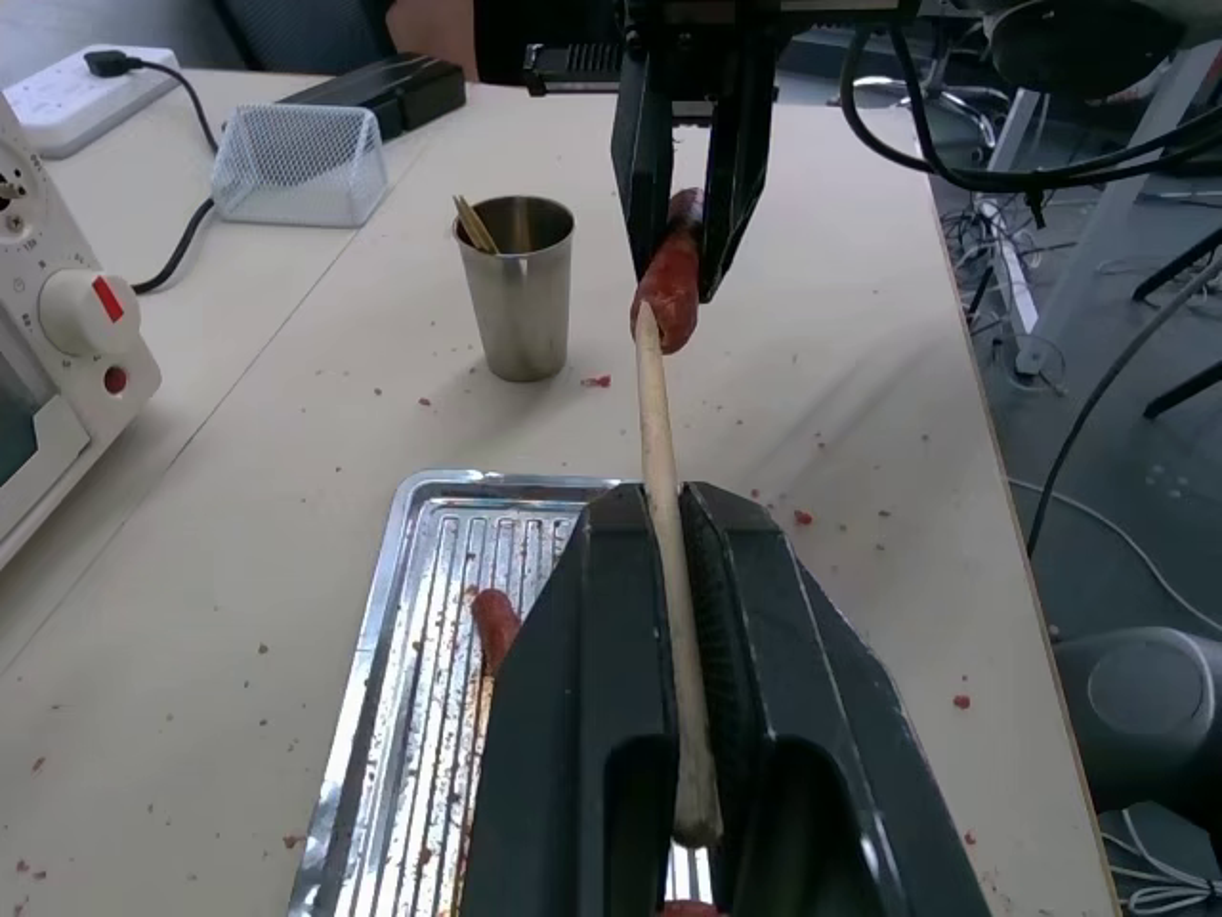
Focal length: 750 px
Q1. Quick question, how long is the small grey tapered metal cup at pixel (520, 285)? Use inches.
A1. 3.7 inches.

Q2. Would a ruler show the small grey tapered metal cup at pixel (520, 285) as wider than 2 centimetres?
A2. Yes.

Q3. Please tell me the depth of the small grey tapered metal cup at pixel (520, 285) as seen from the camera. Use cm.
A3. 36.1 centimetres.

